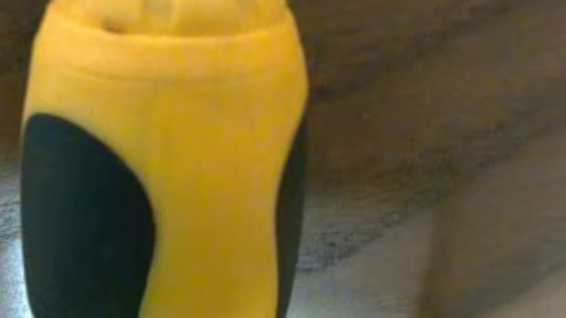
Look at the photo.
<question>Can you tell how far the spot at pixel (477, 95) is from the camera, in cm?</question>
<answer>8.3 centimeters.</answer>
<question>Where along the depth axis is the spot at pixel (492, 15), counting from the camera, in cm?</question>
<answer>Looks like 7.9 centimeters.</answer>
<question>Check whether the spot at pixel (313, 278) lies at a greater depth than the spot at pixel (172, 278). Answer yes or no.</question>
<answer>Yes.</answer>
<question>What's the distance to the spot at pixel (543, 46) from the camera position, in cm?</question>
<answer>Around 8.2 centimeters.</answer>
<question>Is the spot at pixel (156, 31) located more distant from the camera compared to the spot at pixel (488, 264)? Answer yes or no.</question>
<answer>No.</answer>
